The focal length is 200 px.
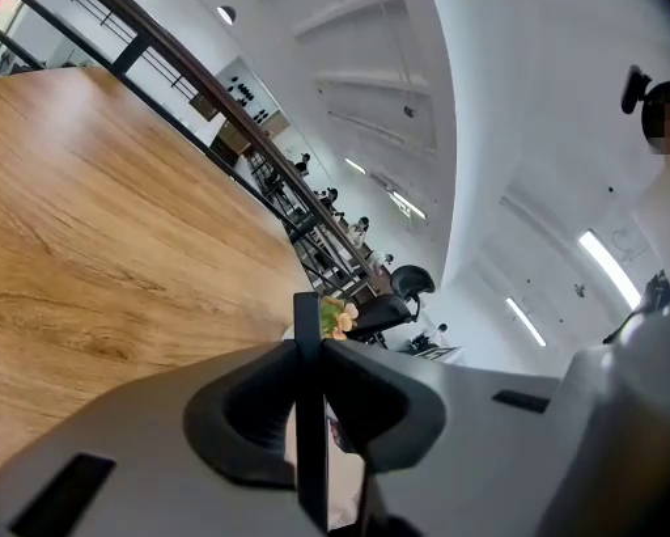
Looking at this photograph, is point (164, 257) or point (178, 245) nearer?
point (164, 257)

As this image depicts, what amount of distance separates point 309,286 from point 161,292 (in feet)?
1.906

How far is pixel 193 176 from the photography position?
40.7 cm

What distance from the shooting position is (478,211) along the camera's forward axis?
2633mm

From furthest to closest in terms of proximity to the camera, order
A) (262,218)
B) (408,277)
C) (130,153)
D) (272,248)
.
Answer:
(408,277) > (262,218) > (272,248) > (130,153)

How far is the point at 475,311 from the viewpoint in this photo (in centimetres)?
445.7

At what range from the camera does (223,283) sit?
0.313 meters

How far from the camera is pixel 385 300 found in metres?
0.734

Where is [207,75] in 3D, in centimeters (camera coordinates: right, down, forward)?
(-44.0, -69.6, 41.8)

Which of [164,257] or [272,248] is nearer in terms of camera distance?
[164,257]

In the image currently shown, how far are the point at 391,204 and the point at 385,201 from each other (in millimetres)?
223

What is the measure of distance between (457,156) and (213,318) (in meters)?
1.941

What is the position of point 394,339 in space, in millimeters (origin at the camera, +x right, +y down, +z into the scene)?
(1492, 1777, 4833)

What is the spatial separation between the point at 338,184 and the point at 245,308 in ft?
18.756

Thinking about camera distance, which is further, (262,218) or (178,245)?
(262,218)

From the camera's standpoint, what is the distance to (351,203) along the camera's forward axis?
556.9 centimetres

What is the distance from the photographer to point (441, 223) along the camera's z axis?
8.248ft

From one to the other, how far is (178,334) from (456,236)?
129.68 inches

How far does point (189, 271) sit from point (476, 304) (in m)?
5.736

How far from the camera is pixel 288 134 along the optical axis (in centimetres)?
490.8

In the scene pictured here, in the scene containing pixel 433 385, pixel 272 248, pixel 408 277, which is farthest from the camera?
pixel 408 277

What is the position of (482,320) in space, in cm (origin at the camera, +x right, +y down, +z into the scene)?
(357.8, 130.7, 432.9)

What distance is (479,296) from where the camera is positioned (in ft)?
14.822
